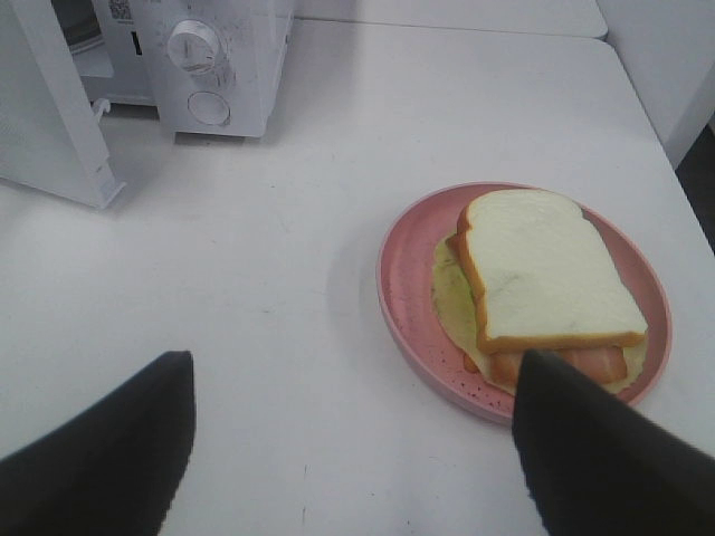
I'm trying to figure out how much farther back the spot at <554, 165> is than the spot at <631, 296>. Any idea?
Around 14.9 cm
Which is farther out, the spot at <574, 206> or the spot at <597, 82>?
The spot at <597, 82>
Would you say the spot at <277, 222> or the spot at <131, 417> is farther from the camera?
The spot at <277, 222>
